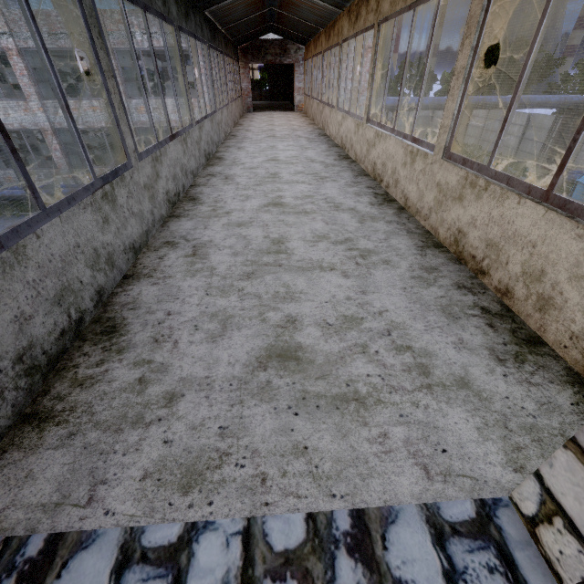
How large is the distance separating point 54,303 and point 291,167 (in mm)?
5407

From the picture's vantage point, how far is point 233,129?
11281 mm

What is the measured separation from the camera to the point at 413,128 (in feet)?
13.1

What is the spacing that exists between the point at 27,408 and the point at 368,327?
2.25 meters

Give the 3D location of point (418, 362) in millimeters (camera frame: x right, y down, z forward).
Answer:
(852, 477, 1969)

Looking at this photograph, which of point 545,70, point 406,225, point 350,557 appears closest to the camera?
point 350,557

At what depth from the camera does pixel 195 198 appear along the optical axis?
4734 mm

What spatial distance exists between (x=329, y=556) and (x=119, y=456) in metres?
1.10

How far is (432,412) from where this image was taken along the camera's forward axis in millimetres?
1674

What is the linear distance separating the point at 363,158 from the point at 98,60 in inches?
191

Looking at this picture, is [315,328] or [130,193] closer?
[315,328]

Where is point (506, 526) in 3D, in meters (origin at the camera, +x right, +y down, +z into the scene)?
(0.91, 1.00, 1.24)

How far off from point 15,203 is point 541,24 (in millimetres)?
24489

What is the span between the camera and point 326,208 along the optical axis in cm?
432

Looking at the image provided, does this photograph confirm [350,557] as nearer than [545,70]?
Yes

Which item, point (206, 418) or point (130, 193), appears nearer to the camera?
point (206, 418)

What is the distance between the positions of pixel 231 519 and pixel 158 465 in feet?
1.52

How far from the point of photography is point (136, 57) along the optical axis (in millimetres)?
3381

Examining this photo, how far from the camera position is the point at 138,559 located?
1.16 metres

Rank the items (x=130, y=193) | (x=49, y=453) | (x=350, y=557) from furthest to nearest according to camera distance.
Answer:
(x=130, y=193) → (x=49, y=453) → (x=350, y=557)

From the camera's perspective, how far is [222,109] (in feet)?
30.3

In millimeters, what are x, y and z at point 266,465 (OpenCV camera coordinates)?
(-125, 865, 1453)

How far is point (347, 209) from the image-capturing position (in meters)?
4.28
